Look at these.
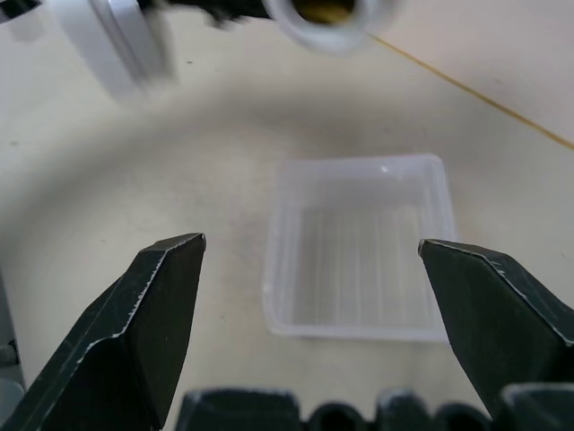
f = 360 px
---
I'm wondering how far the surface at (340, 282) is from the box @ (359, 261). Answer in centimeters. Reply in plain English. 2.0cm or so.
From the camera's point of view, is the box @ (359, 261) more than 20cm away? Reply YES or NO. YES
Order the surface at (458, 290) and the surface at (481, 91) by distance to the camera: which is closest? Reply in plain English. Going with the surface at (458, 290).
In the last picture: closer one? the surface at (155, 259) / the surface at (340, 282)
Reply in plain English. Closer: the surface at (155, 259)
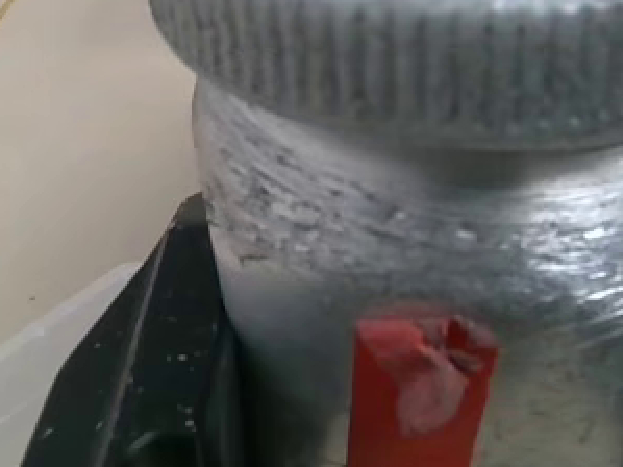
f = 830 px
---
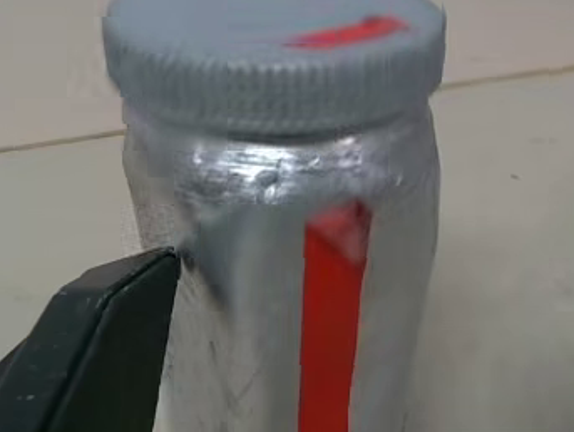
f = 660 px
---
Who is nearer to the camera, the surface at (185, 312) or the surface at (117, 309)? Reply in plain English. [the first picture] The surface at (117, 309) is closer to the camera.
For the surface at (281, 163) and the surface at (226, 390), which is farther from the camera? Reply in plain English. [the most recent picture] That would be the surface at (226, 390).
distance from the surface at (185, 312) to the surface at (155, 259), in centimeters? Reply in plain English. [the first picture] approx 1.9cm
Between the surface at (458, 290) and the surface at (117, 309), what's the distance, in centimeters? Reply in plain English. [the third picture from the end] Straight line: 7.4cm.
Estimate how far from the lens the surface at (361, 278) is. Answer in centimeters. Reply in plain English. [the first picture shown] I'd estimate 23.5cm.
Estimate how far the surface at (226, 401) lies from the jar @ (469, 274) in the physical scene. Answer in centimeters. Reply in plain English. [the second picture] Straight line: 2.4cm.
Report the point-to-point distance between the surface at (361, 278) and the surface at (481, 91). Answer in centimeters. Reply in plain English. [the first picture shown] I get 20.0cm.
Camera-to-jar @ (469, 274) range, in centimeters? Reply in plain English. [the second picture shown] The camera is 5.5cm from the jar @ (469, 274).
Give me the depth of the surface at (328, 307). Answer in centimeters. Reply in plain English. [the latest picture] I'd say 10.1cm.
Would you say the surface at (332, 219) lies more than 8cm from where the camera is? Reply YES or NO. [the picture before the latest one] NO
